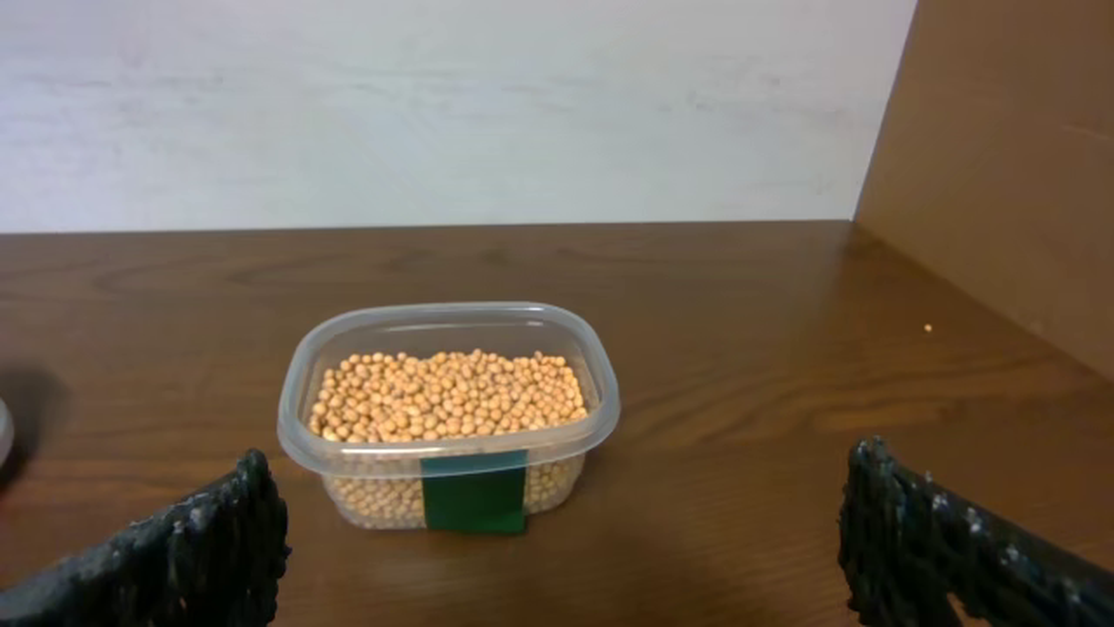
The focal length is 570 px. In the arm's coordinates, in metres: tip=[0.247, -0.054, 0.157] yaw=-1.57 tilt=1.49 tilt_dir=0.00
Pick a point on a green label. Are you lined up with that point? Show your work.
Green label: pixel (474, 498)
Where the gripper would land if it went straight down: below the image
Gap right in the image ≈ -0.031 m
Gap up in the image ≈ 0.117 m
Image right, in the arm's axes = (cos(yaw), sin(yaw)) = (cos(-1.57), sin(-1.57)) = (0.001, -1.000)
Image up, in the arm's axes = (-sin(yaw), cos(yaw)) = (1.000, 0.001)
Move = gap right × image right + gap up × image up = -0.031 × (0.001, -1.000) + 0.117 × (1.000, 0.001) = (0.117, 0.031) m
Target = tip + move = (0.247, -0.054) + (0.117, 0.031) = (0.364, -0.023) m
Distance to move = √(0.117² + 0.031²) = 0.121 m
Lined up (within 0.02 m)? 0.121 ≥ 0.02, so no
